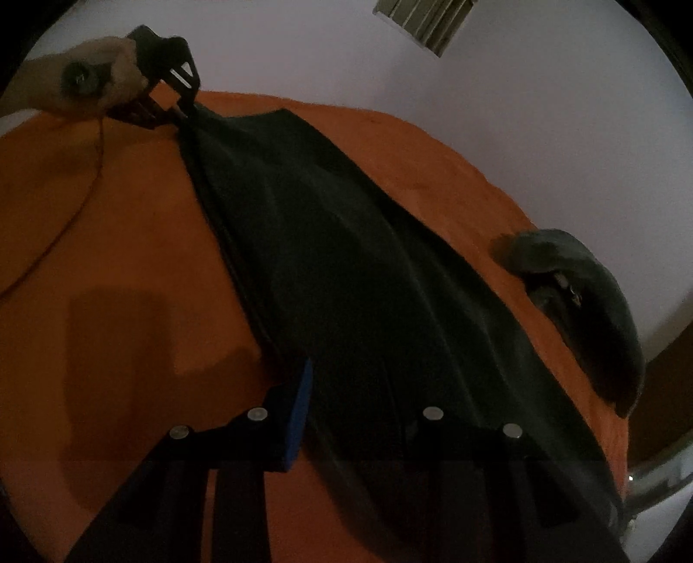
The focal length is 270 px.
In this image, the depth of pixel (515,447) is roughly 2 in.
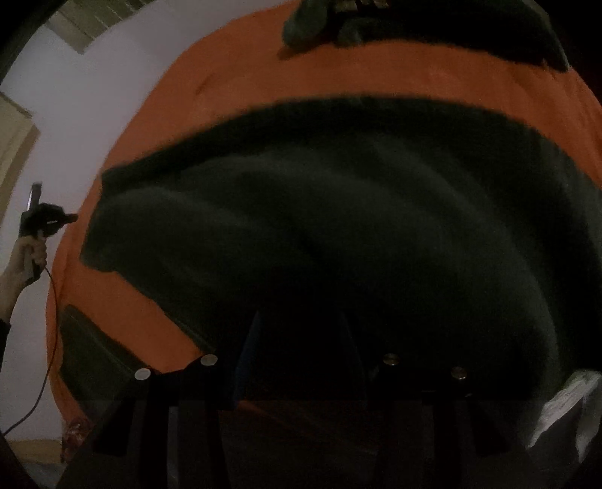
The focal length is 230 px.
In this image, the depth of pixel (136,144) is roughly 15 in.
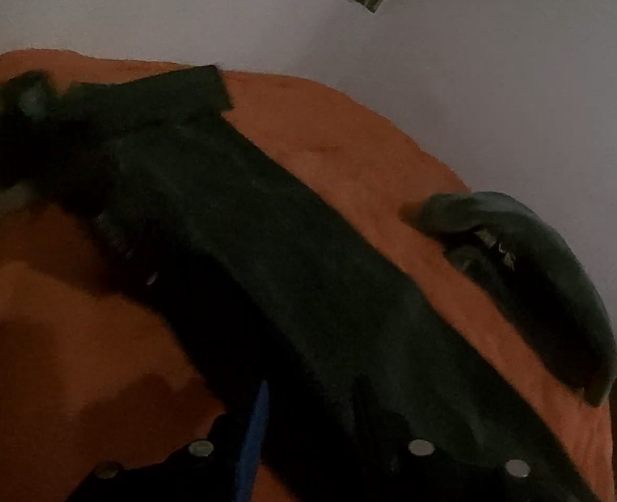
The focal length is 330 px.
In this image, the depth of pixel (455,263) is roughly 16 in.
